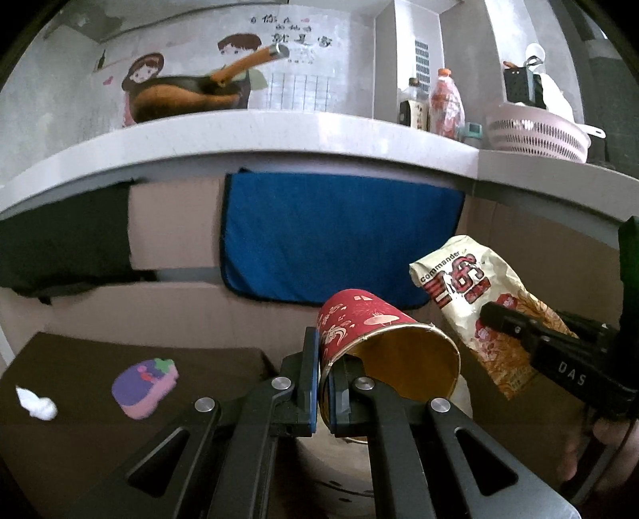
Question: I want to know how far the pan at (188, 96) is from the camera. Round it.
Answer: 35 centimeters.

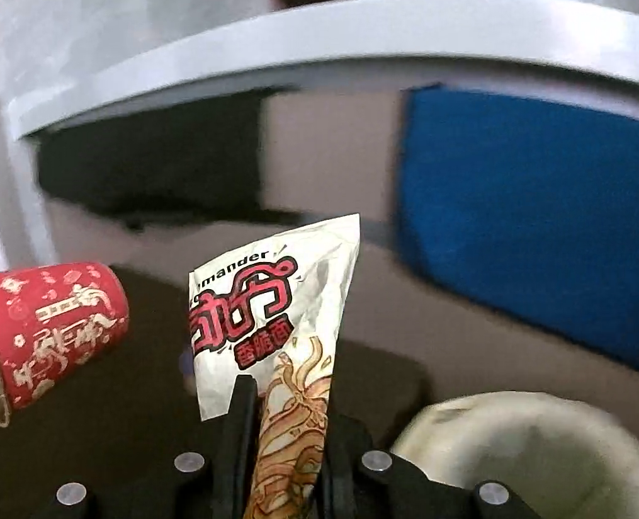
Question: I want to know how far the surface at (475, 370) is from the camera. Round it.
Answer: 37 centimeters.

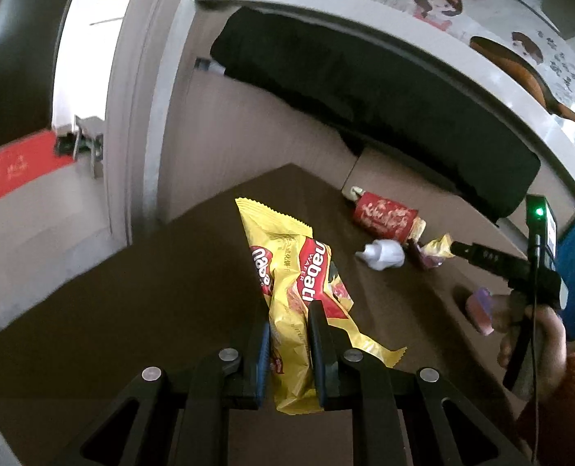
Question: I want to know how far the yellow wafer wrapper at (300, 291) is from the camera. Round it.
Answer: 12 centimeters.

